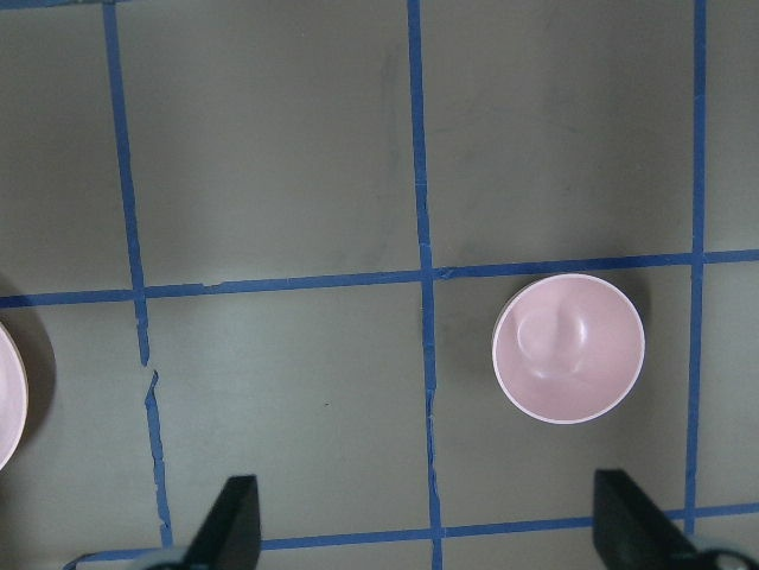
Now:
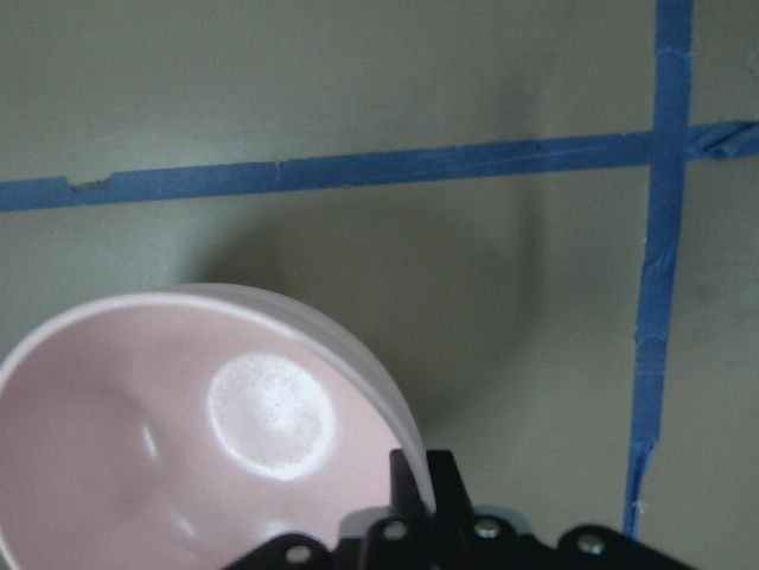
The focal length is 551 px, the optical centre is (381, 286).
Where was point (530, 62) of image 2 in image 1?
[381, 244]
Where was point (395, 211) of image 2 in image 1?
[332, 297]
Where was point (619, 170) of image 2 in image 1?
[414, 282]
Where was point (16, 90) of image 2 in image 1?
[182, 248]
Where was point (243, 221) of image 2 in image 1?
[271, 300]
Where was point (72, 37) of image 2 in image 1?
[209, 230]
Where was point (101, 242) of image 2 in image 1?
[210, 309]
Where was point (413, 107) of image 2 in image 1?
[339, 259]
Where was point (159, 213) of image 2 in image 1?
[237, 297]
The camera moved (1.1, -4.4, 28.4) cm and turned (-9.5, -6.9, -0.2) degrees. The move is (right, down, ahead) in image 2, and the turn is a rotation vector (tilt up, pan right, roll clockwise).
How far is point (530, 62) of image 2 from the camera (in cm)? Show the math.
Match in image 1: (381, 244)
Lens distortion: small
Without the rotation = (381, 244) rotated by (9.5, 6.9, 0.2) degrees = (449, 149)
Parallax in y = 149 - 62 = 87 px
Pixels from centre = 149 - 286 = -137 px
Depth = (focal length * move down - pixels from centre * move ahead) / parallax = (551 * (-4.4) - (-137) * 28.4) / 87 = (-2424.4 - (-3890.8)) / 87 = 1466.4 / 87 = 16.9 cm
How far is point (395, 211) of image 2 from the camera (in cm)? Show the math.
Match in image 1: (332, 297)
Lens distortion: small
Without the rotation = (332, 297) rotated by (9.5, 6.9, 0.2) degrees = (399, 205)
Parallax in y = 205 - 211 = -6 px, too small to triangulate
Estimated depth: about 18.1 cm
